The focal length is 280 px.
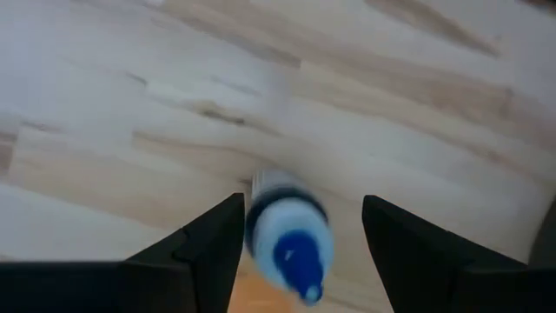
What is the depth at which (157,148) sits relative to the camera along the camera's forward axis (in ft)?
0.587

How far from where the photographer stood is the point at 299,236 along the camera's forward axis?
0.089m

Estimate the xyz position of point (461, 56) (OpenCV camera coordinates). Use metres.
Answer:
(0.129, -0.071, 0.197)

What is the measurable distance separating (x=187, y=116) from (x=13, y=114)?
4.02 inches

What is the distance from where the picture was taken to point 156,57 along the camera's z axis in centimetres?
17.4

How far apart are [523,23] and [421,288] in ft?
0.750

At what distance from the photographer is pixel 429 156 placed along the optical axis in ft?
0.654

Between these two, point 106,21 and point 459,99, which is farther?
point 459,99

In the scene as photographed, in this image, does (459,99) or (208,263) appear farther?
(459,99)

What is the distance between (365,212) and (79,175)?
17.3 centimetres

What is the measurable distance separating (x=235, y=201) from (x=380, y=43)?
155 mm

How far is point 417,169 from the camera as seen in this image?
0.199m

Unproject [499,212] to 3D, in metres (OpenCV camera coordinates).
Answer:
(0.165, 0.041, 0.209)

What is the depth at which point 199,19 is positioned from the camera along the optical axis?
0.174 m

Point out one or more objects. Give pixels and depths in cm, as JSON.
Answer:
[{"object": "blue cap", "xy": [291, 238], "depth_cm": 8.9}]

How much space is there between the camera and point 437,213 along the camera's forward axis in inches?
8.04

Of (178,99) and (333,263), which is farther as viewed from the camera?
(333,263)

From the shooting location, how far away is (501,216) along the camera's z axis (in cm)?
21.0
